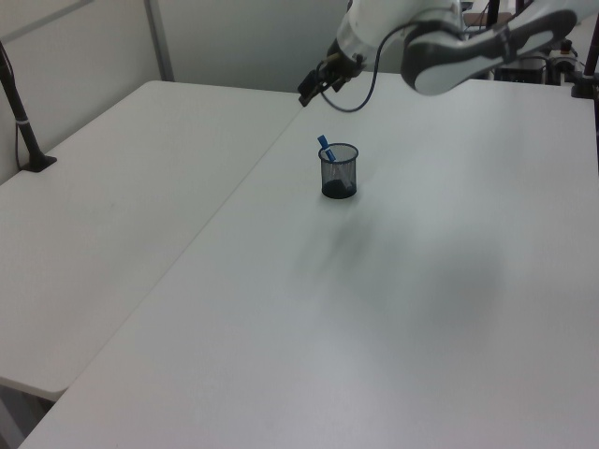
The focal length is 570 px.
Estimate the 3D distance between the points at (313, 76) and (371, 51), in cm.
12.3
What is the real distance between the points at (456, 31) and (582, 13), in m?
0.177
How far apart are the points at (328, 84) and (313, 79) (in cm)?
4.4
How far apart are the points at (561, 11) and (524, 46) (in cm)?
6.5
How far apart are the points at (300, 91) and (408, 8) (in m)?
0.272
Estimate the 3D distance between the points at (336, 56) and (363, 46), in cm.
7.3
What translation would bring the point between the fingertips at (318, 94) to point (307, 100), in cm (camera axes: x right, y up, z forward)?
-2.3, -2.1, -4.3
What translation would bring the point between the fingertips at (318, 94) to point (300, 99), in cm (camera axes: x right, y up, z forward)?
-3.6, -1.8, -3.7
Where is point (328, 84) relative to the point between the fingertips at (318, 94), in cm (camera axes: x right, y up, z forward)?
1.5, 0.1, -8.2
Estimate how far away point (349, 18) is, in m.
0.954
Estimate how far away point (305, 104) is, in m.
1.122
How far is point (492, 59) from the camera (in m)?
0.864
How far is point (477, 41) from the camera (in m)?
0.854
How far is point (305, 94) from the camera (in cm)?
106.8
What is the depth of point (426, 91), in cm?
91.2
